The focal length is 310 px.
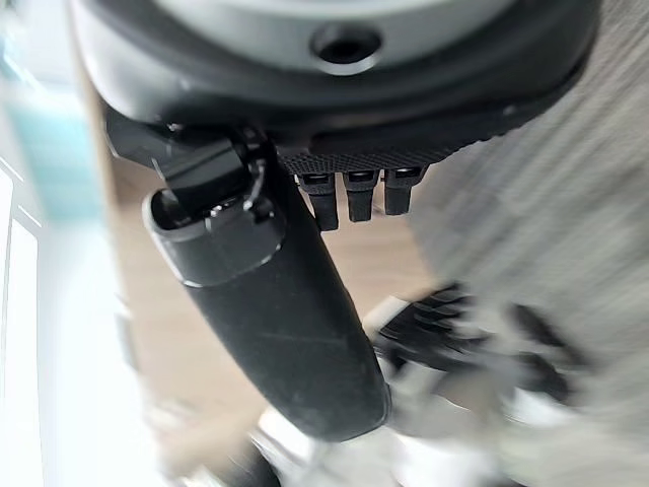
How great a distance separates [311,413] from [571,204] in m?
0.754

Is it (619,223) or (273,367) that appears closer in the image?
(273,367)

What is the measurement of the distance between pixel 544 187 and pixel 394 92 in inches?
30.82

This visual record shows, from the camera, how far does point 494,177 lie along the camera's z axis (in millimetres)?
753

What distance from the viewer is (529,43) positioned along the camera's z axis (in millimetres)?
44

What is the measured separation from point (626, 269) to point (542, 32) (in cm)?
73.8

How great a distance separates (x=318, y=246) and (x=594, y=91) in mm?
783

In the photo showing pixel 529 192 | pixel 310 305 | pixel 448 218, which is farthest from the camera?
pixel 448 218

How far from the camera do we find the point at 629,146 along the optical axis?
21.35 inches

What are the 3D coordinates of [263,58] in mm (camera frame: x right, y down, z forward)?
(-9, -28, 43)

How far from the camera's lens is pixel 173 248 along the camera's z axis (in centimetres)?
5.9

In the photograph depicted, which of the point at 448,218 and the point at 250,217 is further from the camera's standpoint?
the point at 448,218

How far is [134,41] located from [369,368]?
90 mm

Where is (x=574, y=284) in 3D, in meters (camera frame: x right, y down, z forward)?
(0.515, 0.061, 0.631)

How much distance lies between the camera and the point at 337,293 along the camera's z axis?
78 mm

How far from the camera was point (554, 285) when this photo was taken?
0.662m

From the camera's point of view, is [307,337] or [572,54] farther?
[307,337]

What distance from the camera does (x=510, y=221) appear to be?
2.392 feet

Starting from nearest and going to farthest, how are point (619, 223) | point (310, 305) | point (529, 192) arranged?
point (310, 305)
point (619, 223)
point (529, 192)

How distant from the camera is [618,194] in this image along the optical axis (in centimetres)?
56.2

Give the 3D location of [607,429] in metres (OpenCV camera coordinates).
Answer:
(0.560, 0.345, 0.597)

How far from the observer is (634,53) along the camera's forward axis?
20.53 inches
